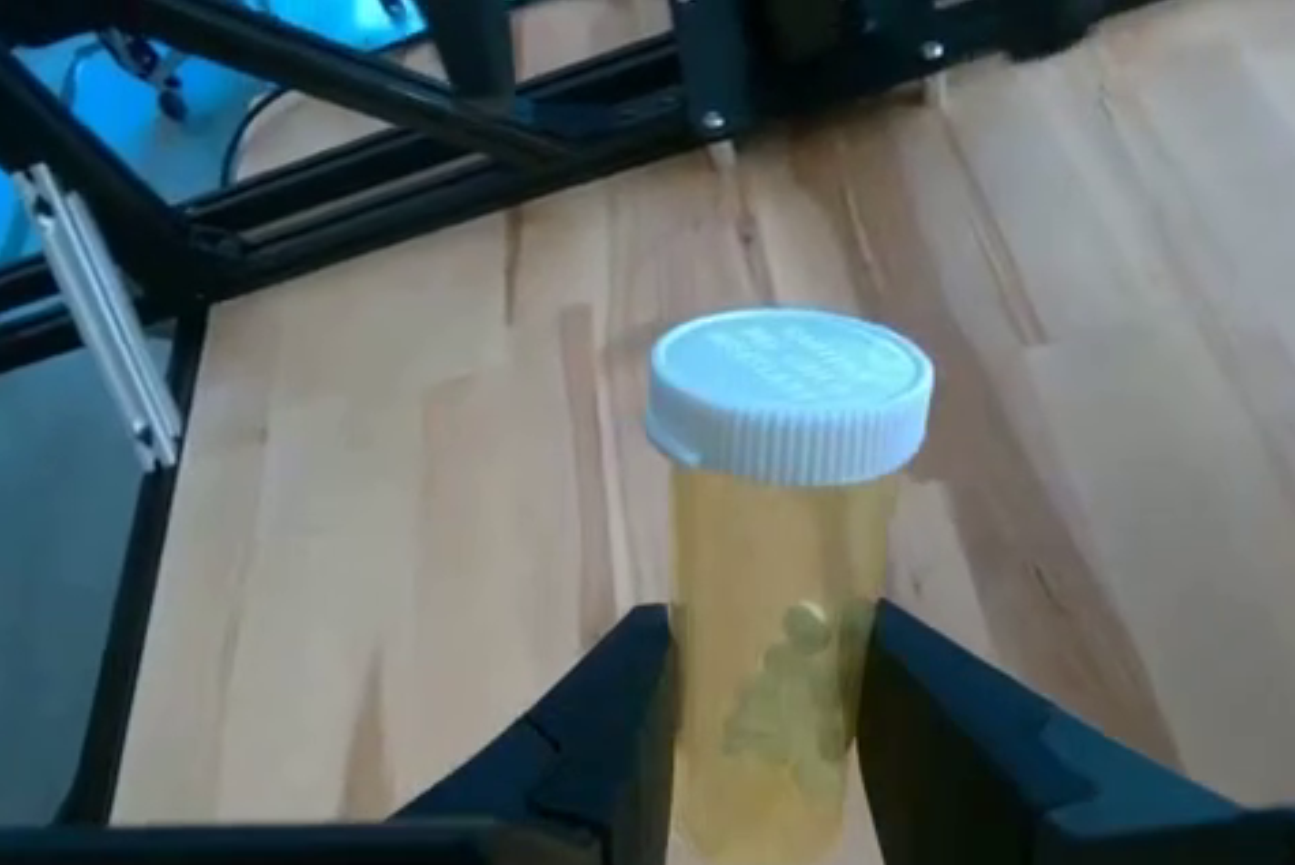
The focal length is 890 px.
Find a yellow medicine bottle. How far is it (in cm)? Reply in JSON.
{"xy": [791, 388], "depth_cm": 7.9}
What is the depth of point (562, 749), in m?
0.07
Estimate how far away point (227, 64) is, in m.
0.38
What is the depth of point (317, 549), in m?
0.40
